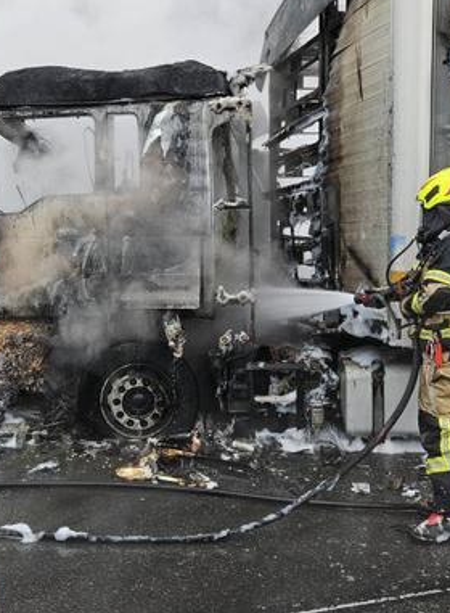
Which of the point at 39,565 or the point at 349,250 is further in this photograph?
the point at 349,250

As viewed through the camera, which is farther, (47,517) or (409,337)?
(409,337)

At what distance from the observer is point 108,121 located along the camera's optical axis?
5072mm

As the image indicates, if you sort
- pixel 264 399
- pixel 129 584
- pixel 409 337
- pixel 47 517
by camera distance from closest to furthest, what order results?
pixel 129 584 < pixel 47 517 < pixel 409 337 < pixel 264 399

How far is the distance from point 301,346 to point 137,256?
1766mm

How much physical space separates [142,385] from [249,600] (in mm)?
2481

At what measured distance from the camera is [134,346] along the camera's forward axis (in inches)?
205

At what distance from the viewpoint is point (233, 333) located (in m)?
5.25

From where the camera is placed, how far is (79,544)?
362 centimetres

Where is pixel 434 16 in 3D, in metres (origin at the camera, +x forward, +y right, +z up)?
(4.57, 1.35, 1.87)

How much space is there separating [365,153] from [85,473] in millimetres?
3157

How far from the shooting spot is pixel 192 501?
14.1 ft

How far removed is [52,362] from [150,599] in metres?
2.55

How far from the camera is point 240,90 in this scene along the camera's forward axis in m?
5.11

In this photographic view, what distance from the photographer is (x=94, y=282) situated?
5043mm

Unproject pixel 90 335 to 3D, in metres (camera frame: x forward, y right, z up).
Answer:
(5.18, -1.05, -0.23)

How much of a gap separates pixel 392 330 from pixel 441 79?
1.70 meters

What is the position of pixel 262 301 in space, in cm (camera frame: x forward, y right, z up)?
(610, 33, 4)

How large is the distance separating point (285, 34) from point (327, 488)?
16.3 ft

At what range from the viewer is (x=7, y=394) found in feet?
16.7

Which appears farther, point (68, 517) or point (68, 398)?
point (68, 398)

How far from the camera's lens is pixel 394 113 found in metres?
4.71

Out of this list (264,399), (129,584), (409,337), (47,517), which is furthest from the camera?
(264,399)
